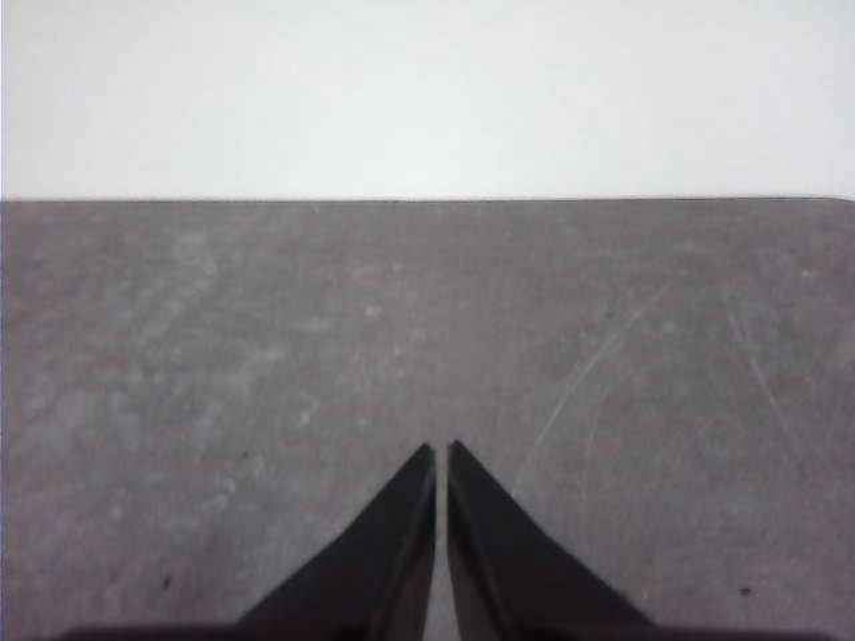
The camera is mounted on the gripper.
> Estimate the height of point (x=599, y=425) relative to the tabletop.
0 millimetres
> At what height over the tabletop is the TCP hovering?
144 millimetres
